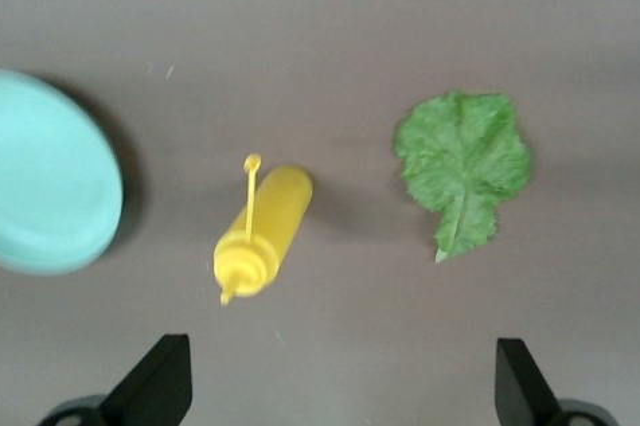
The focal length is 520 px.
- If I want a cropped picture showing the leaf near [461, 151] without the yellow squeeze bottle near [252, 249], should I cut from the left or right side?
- left
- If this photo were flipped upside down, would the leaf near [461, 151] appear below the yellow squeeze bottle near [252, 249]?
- yes
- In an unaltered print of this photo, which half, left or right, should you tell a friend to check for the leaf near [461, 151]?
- right
